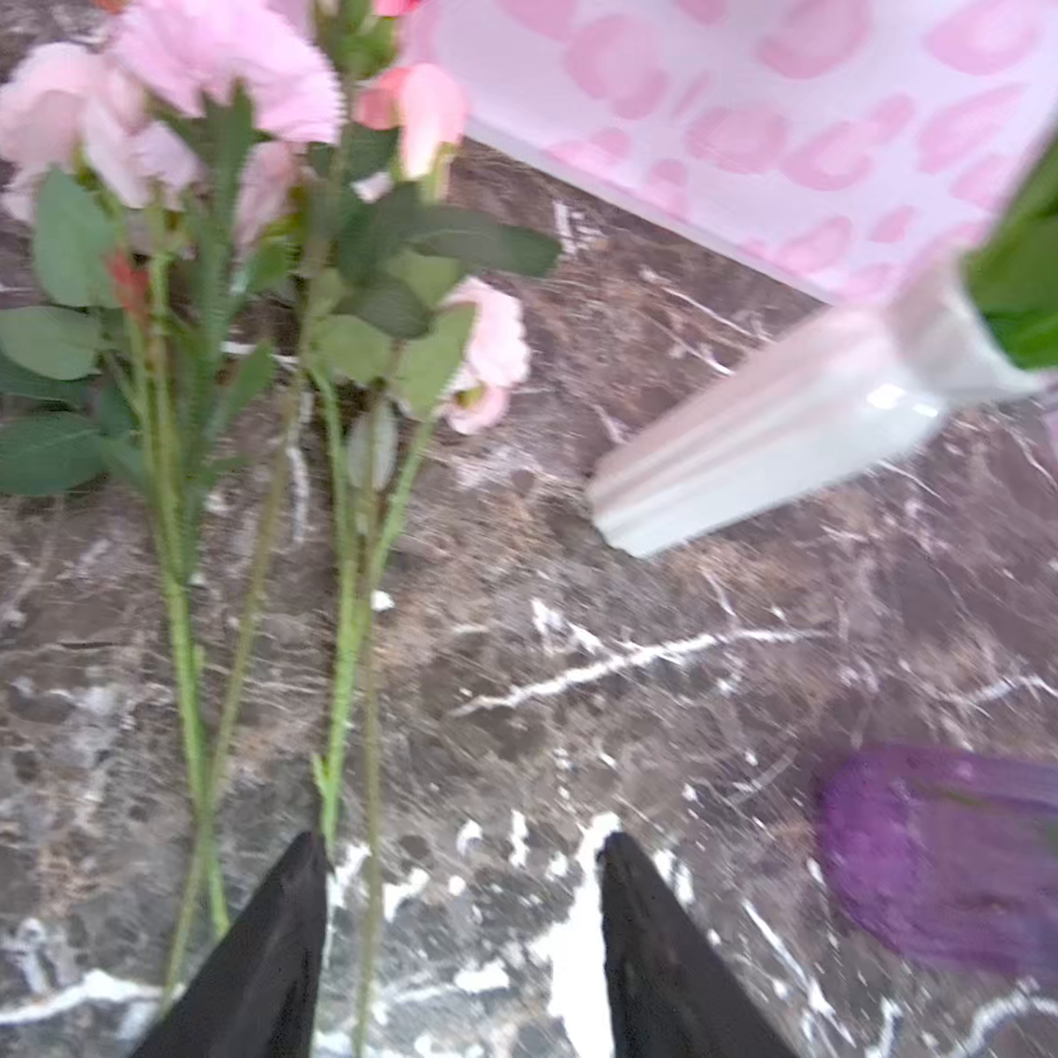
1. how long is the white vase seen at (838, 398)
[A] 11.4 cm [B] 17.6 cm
B
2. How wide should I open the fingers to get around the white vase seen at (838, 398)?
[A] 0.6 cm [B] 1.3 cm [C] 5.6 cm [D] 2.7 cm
C
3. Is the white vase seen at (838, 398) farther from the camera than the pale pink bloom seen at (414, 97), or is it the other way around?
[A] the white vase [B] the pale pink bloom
B
